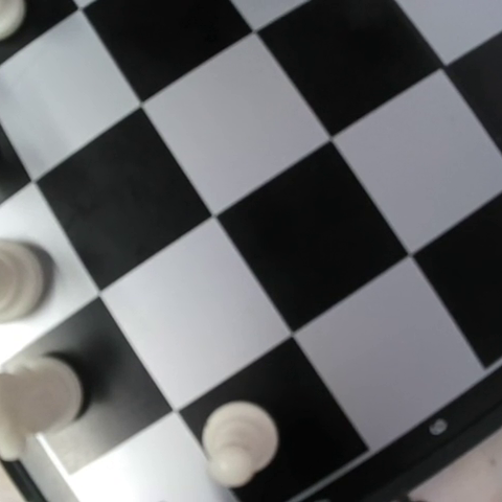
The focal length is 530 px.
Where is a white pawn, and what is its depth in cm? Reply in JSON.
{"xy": [241, 436], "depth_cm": 10.9}
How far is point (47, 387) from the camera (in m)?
0.108
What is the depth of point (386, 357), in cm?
11.6
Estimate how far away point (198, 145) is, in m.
0.119
